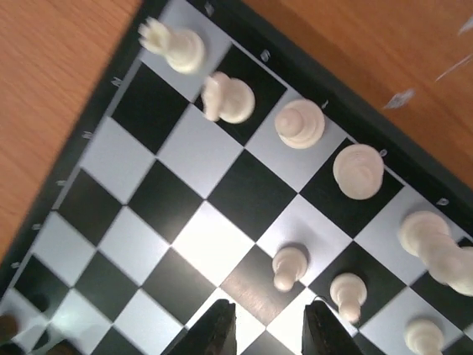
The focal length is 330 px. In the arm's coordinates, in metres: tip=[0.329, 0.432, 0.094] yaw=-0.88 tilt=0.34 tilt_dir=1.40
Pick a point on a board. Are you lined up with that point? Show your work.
Board: at (165, 209)
Going straight down, the gripper lands at: (299, 255)
Error right in the picture: about -0.067 m
Error up in the picture: about 0.016 m
Picture right, in the arm's axes = (cos(yaw), sin(yaw)) = (cos(-0.88), sin(-0.88)) = (0.637, -0.771)
Picture up, in the arm's axes = (-sin(yaw), cos(yaw)) = (0.771, 0.637)
Move = error right * picture right + error up * picture up = -0.067 * (0.637, -0.771) + 0.016 * (0.771, 0.637) = (-0.030, 0.062) m
Goal = tip + move = (0.329, 0.432) + (-0.030, 0.062) = (0.299, 0.494) m
Length of the move = sqrt((-0.030)^2 + 0.062^2) = 0.069 m
Lined up (within 0.02 m)? 0.069 >= 0.02, so no
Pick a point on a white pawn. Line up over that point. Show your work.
White pawn: at (347, 288)
Going straight down, the gripper lands at: (299, 255)
Error right in the picture: about 0.022 m
Error up in the picture: about -0.011 m
Picture right, in the arm's axes = (cos(yaw), sin(yaw)) = (cos(-0.88), sin(-0.88)) = (0.637, -0.771)
Picture up, in the arm's axes = (-sin(yaw), cos(yaw)) = (0.771, 0.637)
Move = error right * picture right + error up * picture up = 0.022 * (0.637, -0.771) + (-0.011) * (0.771, 0.637) = (0.006, -0.024) m
Goal = tip + move = (0.329, 0.432) + (0.006, -0.024) = (0.335, 0.408) m
Length of the move = sqrt(0.006^2 + (-0.024)^2) = 0.025 m
Lined up before moving (within 0.02 m)? 0.025 >= 0.02, so no
